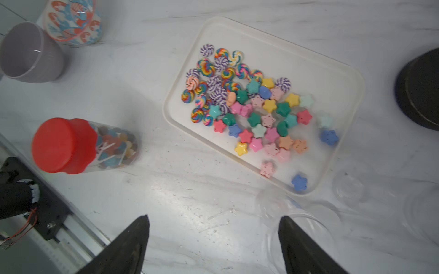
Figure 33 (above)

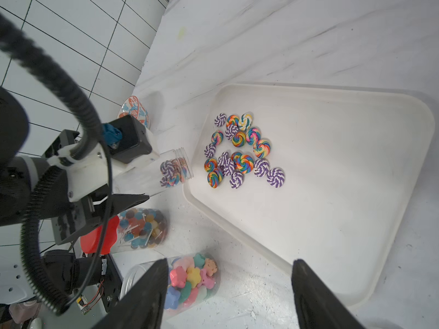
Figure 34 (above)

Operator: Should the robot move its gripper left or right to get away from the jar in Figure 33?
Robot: right
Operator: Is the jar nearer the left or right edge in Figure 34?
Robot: left
